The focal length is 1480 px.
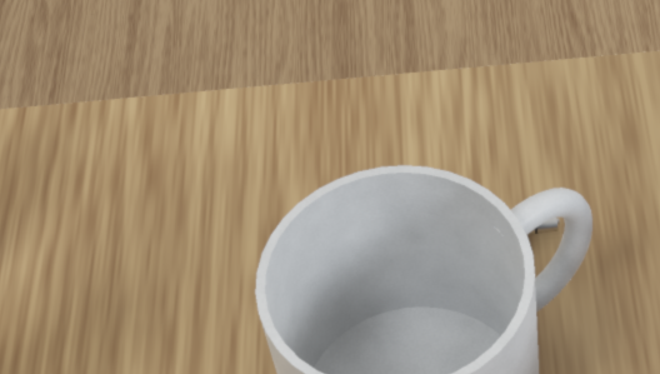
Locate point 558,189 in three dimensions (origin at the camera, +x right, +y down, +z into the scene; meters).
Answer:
(0.078, 0.001, 0.504)

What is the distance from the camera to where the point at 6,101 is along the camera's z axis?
1.734 metres

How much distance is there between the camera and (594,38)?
167.6 cm

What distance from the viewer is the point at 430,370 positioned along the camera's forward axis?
0.545 m

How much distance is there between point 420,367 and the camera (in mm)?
546

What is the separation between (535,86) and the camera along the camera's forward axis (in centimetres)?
63.0

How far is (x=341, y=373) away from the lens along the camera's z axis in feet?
1.801

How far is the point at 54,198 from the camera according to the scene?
24.66 inches

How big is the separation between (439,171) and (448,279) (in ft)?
0.200

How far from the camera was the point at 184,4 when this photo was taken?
1.799 m

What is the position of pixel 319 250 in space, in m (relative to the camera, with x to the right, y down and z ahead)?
(-0.004, 0.022, 0.516)

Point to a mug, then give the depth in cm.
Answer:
[413, 313], 56.1 cm
